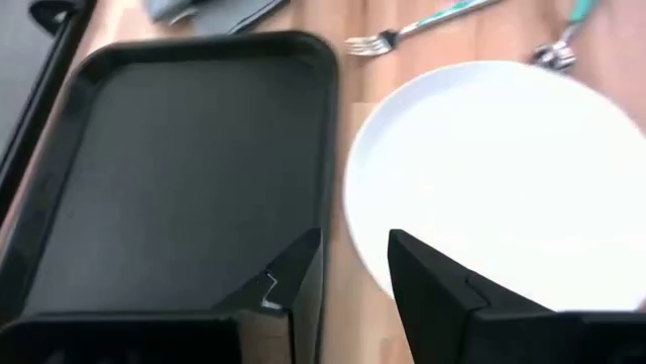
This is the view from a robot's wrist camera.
**Question:** Turning the camera which way, right or left, would fail to move the white plate @ x=497, y=163 toward the centre of the frame?
**Answer:** left

**Question:** Is more or less of the black tray @ x=180, y=185 found on the photo's left half than on its right half?
**Answer:** more

